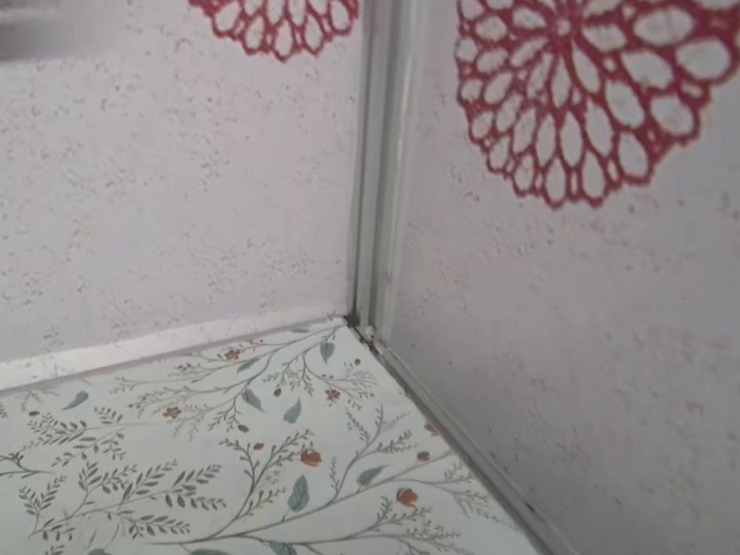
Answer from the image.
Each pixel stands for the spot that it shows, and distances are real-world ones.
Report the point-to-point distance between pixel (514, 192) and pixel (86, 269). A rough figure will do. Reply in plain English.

Somewhere around 373 mm.

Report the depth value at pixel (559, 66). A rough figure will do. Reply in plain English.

Close to 374 mm.

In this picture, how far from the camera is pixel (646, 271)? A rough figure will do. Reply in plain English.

The camera is 351 mm from pixel (646, 271).

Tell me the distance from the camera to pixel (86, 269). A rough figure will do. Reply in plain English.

468 mm.

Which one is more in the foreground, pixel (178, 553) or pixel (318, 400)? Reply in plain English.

Pixel (178, 553), it seems.

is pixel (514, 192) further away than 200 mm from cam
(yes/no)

Yes

